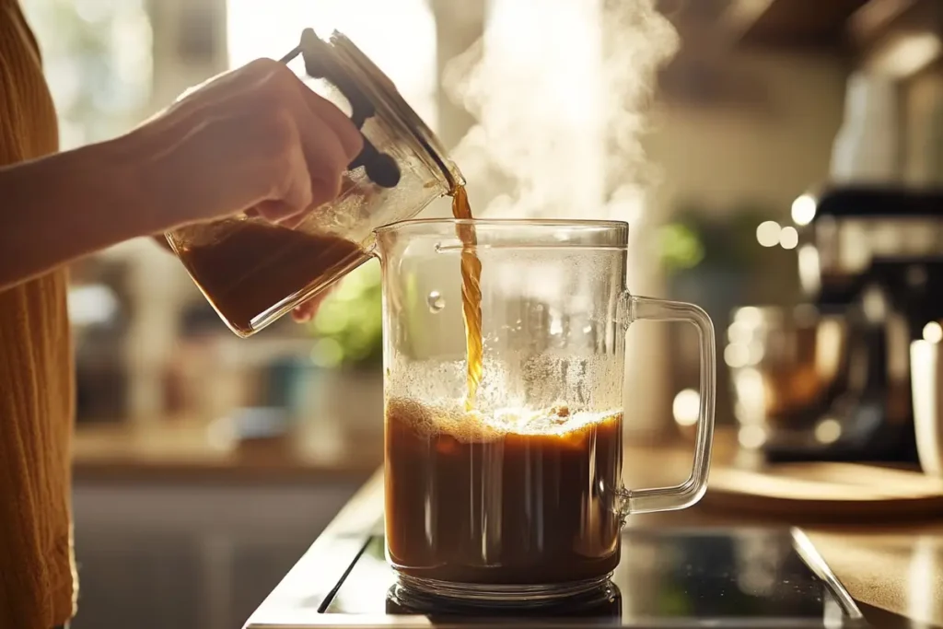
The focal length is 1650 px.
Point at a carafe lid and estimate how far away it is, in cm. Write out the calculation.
Position in the image: (370, 104)
Edge pixels: (305, 30), (449, 189)
Apparent size = √((449 - 305)² + (189 - 30)²) = 215 px
Actual size ≈ 9.7 cm
Distance from the camera = focal length · actual size / apparent size = 1650 · 9.7 / 215 = 74.4 cm
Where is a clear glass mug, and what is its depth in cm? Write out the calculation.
Position in the image: (526, 411)
Edge pixels: (509, 600), (523, 222)
Apparent size = √((523 - 509)² + (600 - 222)²) = 378 px
Actual size ≈ 16.9 cm
Distance from the camera = focal length · actual size / apparent size = 1650 · 16.9 / 378 = 73.8 cm
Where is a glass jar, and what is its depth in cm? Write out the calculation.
Position in the image: (339, 227)
Edge pixels: (223, 318), (403, 100)
Apparent size = √((403 - 223)² + (318 - 100)²) = 283 px
Actual size ≈ 13.3 cm
Distance from the camera = focal length · actual size / apparent size = 1650 · 13.3 / 283 = 77.5 cm
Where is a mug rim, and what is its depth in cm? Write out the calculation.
Position in the image: (506, 224)
Edge pixels: (374, 231), (628, 224)
Apparent size = √((628 - 374)² + (231 - 224)²) = 254 px
Actual size ≈ 11.2 cm
Distance from the camera = focal length · actual size / apparent size = 1650 · 11.2 / 254 = 72.8 cm
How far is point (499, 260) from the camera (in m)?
0.727
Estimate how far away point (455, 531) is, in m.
0.723
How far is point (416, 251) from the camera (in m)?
0.742
